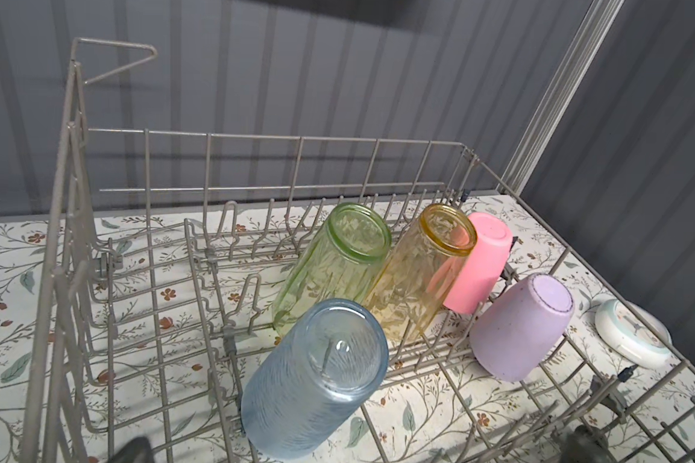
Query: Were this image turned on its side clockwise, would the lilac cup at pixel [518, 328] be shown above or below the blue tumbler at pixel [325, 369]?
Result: Below
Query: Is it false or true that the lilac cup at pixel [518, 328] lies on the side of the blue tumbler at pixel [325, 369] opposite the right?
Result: False
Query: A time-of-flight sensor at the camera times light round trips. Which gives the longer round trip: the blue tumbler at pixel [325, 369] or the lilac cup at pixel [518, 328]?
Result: The lilac cup
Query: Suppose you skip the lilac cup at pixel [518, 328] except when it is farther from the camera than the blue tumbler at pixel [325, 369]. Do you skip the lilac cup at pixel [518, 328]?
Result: No
